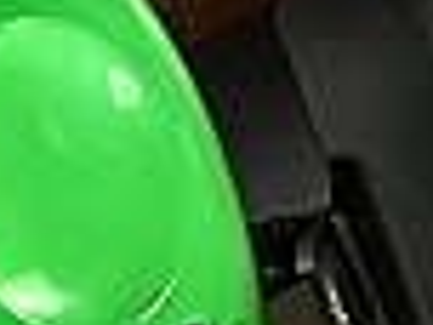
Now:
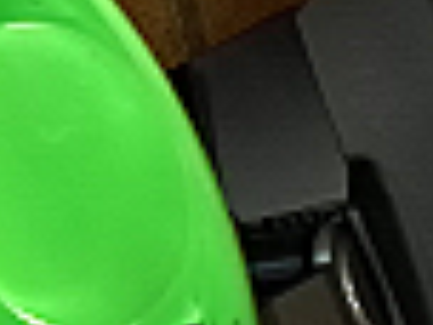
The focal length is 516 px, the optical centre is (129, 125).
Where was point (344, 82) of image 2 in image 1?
[325, 79]
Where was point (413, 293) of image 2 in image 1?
[400, 300]
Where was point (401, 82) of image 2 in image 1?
[384, 78]
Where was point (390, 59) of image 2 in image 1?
[371, 54]
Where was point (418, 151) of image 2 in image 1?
[403, 150]
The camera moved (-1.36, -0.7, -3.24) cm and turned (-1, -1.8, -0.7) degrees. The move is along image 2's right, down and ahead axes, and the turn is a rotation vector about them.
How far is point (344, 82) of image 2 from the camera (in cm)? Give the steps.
Match in image 1: (325, 79)
Lens distortion: small
With the camera's turn undone = (325, 79) rotated by (1, 1.8, 0.7) degrees = (345, 72)
Shift in y = 72 − 82 = -10 px
Pixels from centre = 72 − 125 = -53 px
Depth = (focal length × move down − pixels from centre × move ahead) ÷ shift = (516 × (-0.7) − (-53) × (-3.24)) ÷ (-10) = (-361.2 − 171.72) ÷ (-10) = -532.92 ÷ (-10) = 53.3 cm
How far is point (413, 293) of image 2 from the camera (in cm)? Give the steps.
Match in image 1: (400, 300)
Lens distortion: small
With the camera's turn undone = (400, 300) rotated by (1, 1.8, 0.7) degrees = (417, 296)
Shift in x = 417 − 413 = 4 px, too small to triangulate
Depth ≈ 49.8 cm
